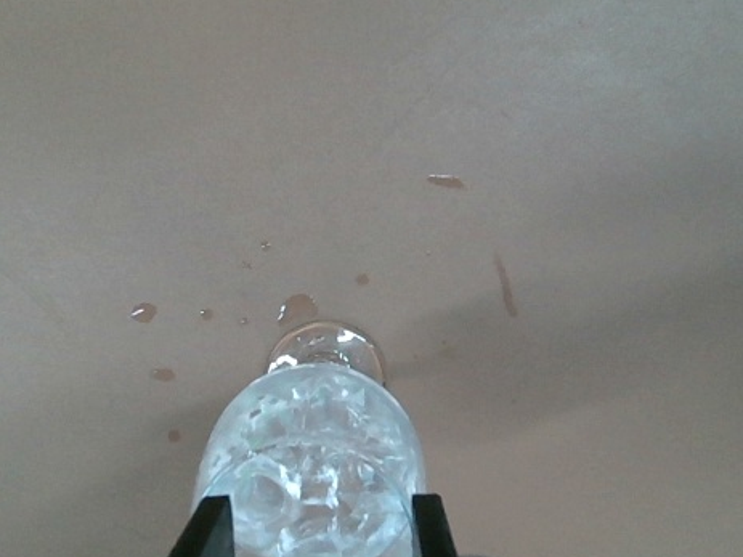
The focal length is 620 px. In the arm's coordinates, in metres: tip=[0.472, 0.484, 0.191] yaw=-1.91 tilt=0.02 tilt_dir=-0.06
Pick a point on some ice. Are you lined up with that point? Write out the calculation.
Ice: pixel (312, 498)
Going straight down, the gripper lands at: (322, 512)
Gap right in the image ≈ -0.003 m
Gap up in the image ≈ 0.003 m
Image right, in the arm's axes = (cos(yaw), sin(yaw)) = (cos(-1.91), sin(-1.91)) = (-0.333, -0.943)
Image up, in the arm's axes = (-sin(yaw), cos(yaw)) = (0.943, -0.333)
Move = gap right × image right + gap up × image up = -0.003 × (-0.333, -0.943) + 0.003 × (0.943, -0.333) = (0.004, 0.002) m
Goal = tip + move = (0.472, 0.484) + (0.004, 0.002) = (0.476, 0.486) m
Distance to move = √(0.004² + 0.002²) = 0.004 m
Lined up (within 0.02 m)? 0.004 < 0.02, so yes
